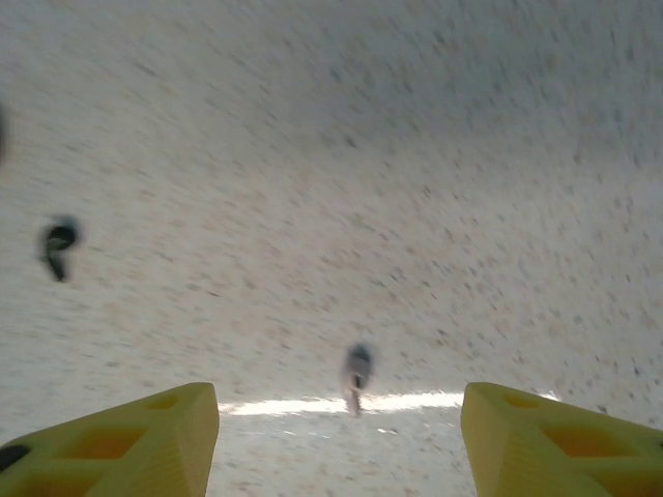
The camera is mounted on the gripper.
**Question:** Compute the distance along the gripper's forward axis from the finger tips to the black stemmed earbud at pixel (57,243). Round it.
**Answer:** It's 5 in.

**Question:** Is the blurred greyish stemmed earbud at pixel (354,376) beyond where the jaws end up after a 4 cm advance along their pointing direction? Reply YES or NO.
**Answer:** YES

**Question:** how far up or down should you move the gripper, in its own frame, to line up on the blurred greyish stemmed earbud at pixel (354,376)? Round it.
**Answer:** You'd move 3 in down.

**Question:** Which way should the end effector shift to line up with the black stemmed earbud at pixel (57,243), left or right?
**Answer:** Looks like left.

